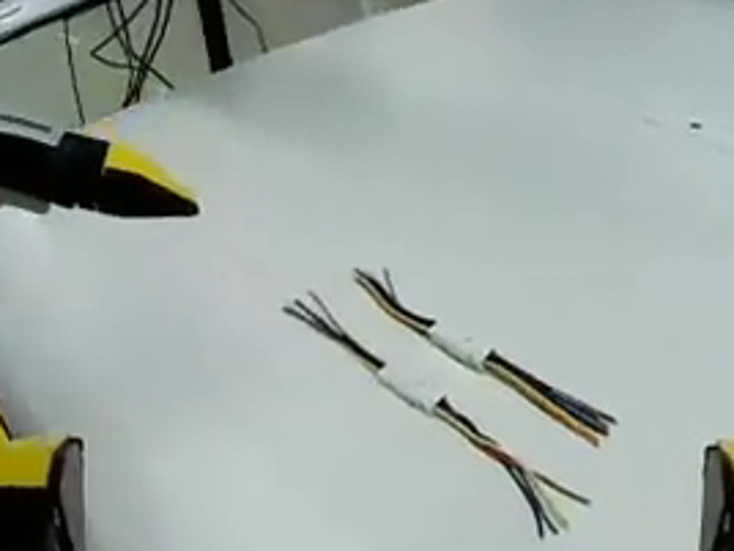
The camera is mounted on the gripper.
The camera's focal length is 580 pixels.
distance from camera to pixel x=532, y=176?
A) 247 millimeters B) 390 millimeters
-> B
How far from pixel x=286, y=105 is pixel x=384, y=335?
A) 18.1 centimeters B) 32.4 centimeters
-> B
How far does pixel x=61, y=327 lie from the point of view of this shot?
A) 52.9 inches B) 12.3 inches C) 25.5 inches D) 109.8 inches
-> B
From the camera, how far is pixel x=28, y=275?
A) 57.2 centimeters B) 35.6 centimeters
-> B
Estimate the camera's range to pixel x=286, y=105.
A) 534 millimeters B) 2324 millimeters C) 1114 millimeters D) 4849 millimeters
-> A
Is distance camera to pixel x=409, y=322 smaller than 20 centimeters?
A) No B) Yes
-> A
